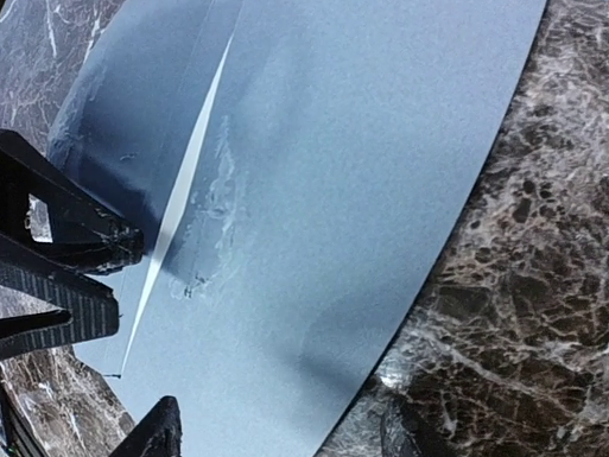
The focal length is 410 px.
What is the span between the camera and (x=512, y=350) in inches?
3.41

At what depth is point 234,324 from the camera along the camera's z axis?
0.13 m

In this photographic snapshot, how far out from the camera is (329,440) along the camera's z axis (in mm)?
115

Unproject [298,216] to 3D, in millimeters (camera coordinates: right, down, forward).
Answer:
(-2, -3, 114)

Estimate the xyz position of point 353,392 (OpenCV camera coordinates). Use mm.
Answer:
(14, 46, 108)

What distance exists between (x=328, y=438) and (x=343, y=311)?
4.3 centimetres

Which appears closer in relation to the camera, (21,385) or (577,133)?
(577,133)

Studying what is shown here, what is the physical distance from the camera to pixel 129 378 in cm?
16.8

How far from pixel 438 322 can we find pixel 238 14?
11.4cm

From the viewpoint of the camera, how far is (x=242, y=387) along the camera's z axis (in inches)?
5.03

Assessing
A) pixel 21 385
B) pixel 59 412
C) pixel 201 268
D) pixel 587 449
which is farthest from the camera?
pixel 21 385

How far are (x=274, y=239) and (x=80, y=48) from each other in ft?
0.58

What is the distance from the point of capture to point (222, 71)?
5.01 inches

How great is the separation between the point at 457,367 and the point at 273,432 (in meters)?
0.07

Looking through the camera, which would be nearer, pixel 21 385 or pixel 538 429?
pixel 538 429

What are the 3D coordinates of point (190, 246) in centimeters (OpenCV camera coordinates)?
(-3.9, 0.6, 13.7)

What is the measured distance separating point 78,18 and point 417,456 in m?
0.27

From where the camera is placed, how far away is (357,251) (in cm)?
10.5

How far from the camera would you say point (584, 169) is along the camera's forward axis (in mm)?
76

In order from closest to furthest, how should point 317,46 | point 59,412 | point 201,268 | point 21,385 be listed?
point 317,46
point 201,268
point 59,412
point 21,385

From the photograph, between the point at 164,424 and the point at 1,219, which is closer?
the point at 164,424

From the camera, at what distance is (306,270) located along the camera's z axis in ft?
0.37

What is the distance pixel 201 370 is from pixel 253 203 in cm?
6.5
